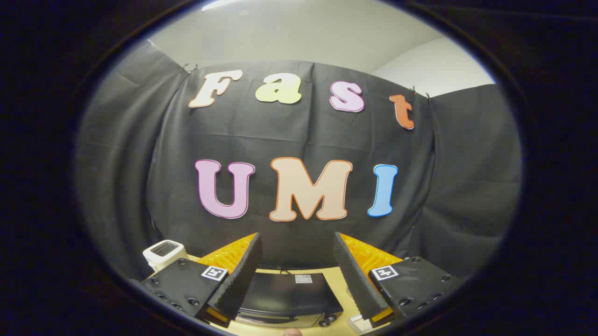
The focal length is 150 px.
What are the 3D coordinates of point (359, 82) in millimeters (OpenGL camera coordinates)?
(342, 630, -722)

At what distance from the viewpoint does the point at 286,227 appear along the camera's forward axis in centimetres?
63.7

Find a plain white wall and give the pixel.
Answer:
(303, 38)

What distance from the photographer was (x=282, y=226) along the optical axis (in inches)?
24.99

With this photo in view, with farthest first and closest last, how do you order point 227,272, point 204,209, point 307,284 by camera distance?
point 204,209 > point 307,284 > point 227,272

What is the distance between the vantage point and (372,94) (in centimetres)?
73.2

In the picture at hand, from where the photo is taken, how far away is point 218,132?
0.59m

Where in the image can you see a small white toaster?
(164, 253)

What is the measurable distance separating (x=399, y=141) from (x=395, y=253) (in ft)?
2.72

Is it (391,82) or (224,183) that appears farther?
(391,82)

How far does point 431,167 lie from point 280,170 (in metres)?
1.00

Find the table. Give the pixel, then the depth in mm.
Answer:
(339, 285), 491 mm

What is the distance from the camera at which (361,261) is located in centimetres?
8.4

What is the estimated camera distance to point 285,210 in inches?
24.93

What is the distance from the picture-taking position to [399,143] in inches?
29.52

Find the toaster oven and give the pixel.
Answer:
[289, 294]

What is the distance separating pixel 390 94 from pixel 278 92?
29.01 inches

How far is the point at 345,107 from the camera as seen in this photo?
69.6 centimetres

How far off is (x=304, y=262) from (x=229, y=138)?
76.6 centimetres

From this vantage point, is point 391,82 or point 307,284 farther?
point 391,82

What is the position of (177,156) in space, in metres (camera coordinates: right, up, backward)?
(-0.609, 0.099, -0.558)
